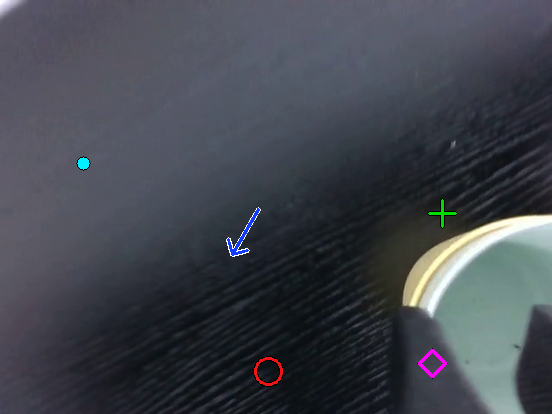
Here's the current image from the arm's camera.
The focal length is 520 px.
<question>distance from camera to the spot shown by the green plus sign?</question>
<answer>About 27.0 cm.</answer>
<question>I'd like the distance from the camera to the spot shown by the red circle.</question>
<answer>27.2 cm or so.</answer>
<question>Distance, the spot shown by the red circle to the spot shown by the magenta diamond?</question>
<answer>It's about 19.4 cm.</answer>
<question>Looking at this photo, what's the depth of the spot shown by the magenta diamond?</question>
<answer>The depth is 8.8 cm.</answer>
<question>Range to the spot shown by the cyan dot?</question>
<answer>That's 28.8 cm.</answer>
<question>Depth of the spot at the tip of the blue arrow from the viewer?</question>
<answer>Around 27.7 cm.</answer>
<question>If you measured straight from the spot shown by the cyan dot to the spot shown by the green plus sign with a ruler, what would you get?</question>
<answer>19.3 cm or so.</answer>
